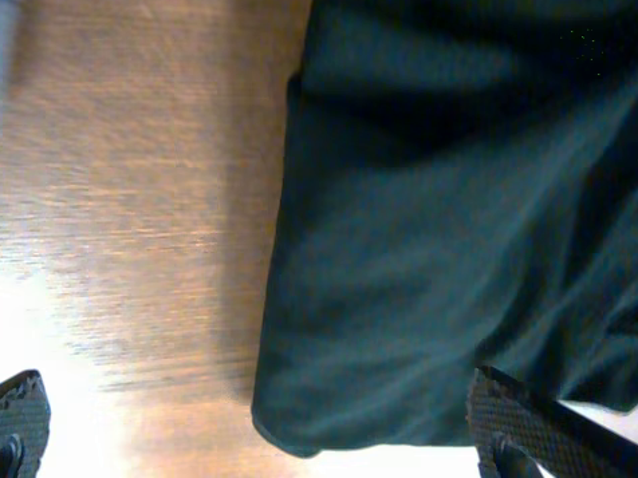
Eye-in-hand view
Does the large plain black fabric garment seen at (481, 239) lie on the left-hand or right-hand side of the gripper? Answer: Right.
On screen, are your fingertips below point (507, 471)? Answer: No.
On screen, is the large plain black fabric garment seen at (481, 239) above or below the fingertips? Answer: Above.
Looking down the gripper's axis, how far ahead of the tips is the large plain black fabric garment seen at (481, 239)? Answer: Around 8.4cm.
